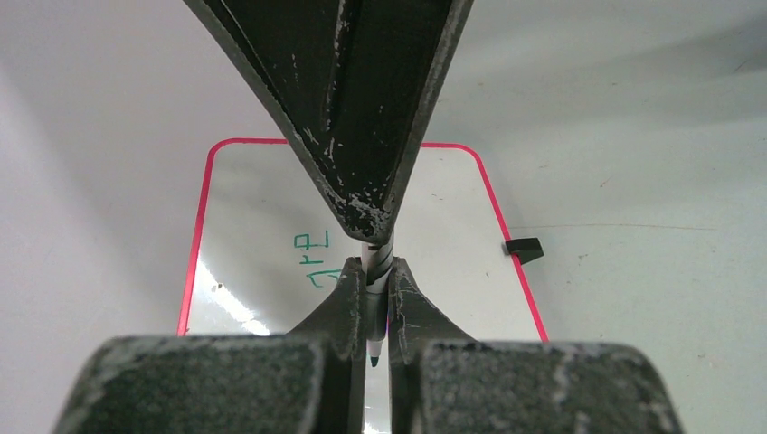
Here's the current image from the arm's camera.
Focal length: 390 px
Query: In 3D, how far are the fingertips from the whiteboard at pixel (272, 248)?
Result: about 194 mm
